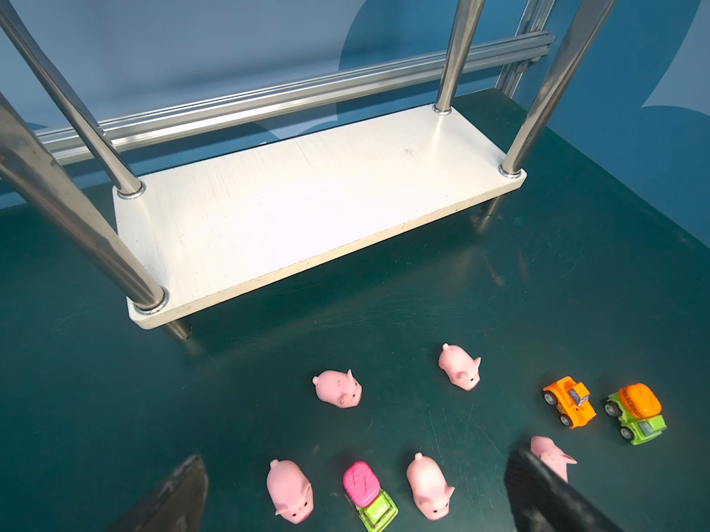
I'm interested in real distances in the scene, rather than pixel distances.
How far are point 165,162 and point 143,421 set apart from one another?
0.359 meters

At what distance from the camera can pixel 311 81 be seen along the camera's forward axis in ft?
1.579

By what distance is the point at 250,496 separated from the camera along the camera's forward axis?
247 mm

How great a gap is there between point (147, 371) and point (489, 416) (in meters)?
0.359

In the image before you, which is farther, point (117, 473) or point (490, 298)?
point (490, 298)

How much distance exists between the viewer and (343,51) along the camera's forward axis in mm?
506

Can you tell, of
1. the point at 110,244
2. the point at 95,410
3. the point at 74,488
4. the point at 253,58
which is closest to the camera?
the point at 110,244

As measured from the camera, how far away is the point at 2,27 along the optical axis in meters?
0.225

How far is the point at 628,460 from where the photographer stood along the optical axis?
0.284m

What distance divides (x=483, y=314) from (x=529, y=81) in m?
0.545

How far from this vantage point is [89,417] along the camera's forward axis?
0.902ft

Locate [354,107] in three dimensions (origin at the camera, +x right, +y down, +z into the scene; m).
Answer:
(-0.001, -0.257, 0.552)

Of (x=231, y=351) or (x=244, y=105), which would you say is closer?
(x=231, y=351)

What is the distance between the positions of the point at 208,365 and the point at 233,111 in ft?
1.074

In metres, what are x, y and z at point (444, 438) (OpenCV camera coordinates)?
(0.089, 0.161, 0.284)

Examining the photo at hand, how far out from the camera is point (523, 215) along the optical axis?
47.2 cm

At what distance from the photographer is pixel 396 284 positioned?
384mm

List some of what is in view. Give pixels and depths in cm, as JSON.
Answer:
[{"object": "desk", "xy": [72, 415], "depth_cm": 27.5}]
